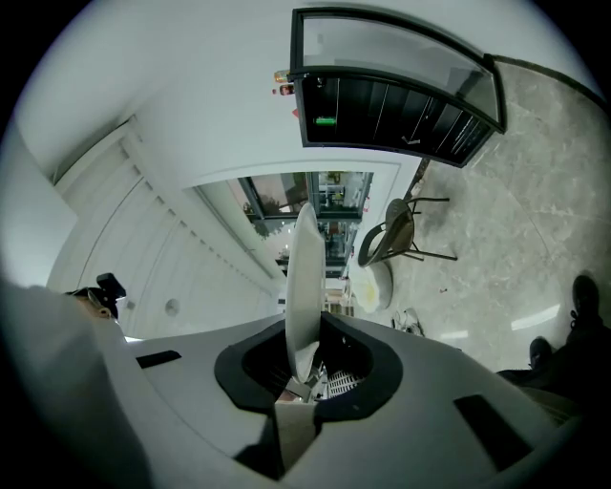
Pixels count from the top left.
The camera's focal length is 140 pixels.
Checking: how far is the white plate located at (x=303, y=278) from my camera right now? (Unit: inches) 3.6 inches
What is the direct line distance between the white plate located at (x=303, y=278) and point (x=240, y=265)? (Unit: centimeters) 330.6 centimeters
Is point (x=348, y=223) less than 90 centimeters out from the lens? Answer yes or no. no
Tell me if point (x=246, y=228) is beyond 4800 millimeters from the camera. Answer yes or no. no
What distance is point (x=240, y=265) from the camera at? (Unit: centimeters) 296.2 centimeters
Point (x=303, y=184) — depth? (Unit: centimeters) 165.3 centimeters
